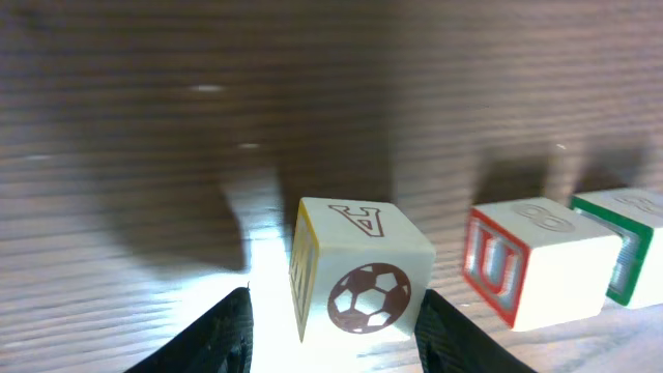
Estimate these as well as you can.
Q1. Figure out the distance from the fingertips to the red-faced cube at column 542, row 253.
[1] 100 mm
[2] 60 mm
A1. 2

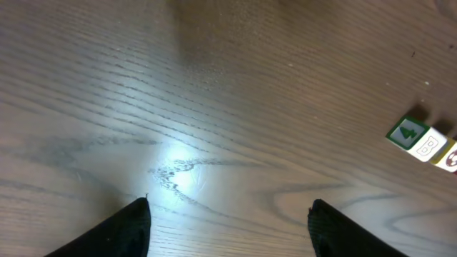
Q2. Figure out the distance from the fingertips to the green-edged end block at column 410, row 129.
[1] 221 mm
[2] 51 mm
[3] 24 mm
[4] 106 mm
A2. 1

